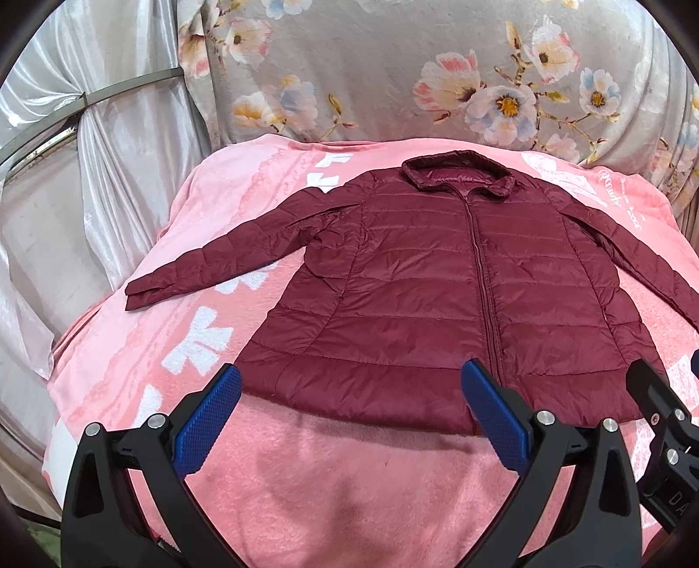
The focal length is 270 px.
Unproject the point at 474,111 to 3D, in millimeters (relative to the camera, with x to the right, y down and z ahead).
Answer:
(329, -452, 548)

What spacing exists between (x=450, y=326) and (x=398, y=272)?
106 mm

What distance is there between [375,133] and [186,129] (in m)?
0.568

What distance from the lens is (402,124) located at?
24.96 inches

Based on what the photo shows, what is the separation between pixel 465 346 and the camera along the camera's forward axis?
0.732ft

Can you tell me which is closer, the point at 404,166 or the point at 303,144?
the point at 404,166

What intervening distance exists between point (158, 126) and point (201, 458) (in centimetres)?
79.9

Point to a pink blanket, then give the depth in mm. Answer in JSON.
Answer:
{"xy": [350, 481], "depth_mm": 176}

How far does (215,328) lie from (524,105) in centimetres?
84.5

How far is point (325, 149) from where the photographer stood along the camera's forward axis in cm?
72.6

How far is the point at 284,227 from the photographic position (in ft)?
1.406

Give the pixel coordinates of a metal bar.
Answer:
[88,101]

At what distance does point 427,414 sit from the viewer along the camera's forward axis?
0.182 metres

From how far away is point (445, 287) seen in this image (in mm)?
293

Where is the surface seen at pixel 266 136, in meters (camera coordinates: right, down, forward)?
(-0.258, -0.453, 0.719)

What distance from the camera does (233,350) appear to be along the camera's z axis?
0.966ft

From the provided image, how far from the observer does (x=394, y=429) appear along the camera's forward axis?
0.679 ft

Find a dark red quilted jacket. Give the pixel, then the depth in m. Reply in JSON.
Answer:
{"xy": [437, 289], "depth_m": 0.294}

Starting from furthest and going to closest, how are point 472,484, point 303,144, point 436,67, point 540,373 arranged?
point 303,144 → point 436,67 → point 540,373 → point 472,484

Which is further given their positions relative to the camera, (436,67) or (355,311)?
(436,67)
